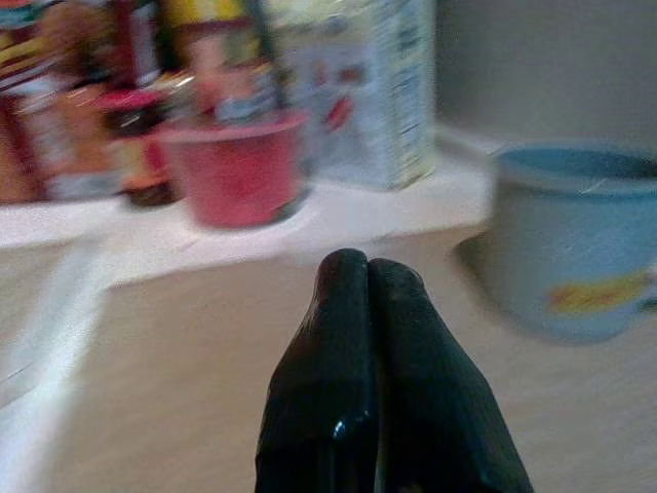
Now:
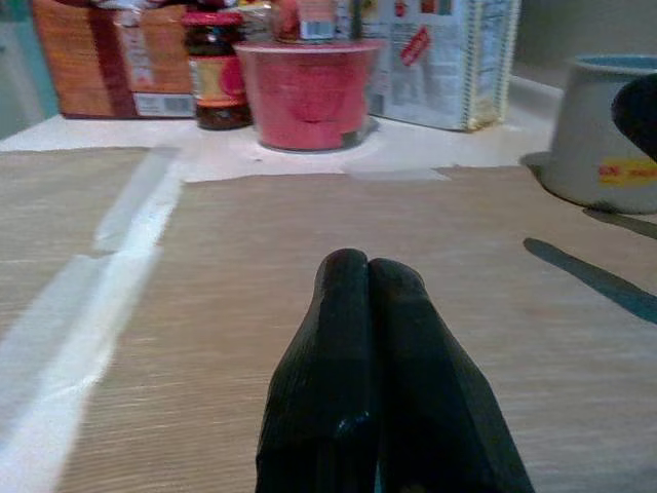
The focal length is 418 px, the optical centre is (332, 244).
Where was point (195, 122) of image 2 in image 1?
[121, 201]
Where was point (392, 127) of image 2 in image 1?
[324, 192]
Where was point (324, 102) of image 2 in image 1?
[253, 180]
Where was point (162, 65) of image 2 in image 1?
[80, 146]
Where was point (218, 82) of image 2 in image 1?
[142, 162]
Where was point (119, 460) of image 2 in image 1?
out of view
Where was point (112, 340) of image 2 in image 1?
out of view
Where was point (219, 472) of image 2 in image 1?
out of view
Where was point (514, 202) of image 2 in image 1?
[449, 272]
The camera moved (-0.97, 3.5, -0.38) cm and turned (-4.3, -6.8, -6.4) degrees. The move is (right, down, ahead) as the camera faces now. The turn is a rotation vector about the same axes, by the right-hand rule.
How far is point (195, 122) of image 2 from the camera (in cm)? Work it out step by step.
In image 1: (121, 201)
Lens distortion: small
Corrected for the turn = (121, 201) rotated by (4.3, 6.8, 6.4) degrees = (185, 152)
Disparity in y = 152 - 122 = 30 px
Pixels from centre = 152 - 244 = -92 px
Depth = (focal length · move down - pixels from centre · move ahead) / disparity = (418 · 3.5 - (-92) · (-0.38)) / 30 = (1463 - 34.96) / 30 = 1428.04 / 30 = 47.6 cm
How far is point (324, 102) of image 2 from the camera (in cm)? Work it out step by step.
In image 1: (253, 180)
Lens distortion: small
Corrected for the turn = (253, 180) rotated by (4.3, 6.8, 6.4) degrees = (312, 143)
Disparity in y = 143 - 102 = 41 px
Pixels from centre = 143 - 244 = -101 px
Depth = (focal length · move down - pixels from centre · move ahead) / disparity = (418 · 3.5 - (-101) · (-0.38)) / 41 = (1463 - 38.38) / 41 = 1424.62 / 41 = 34.7 cm
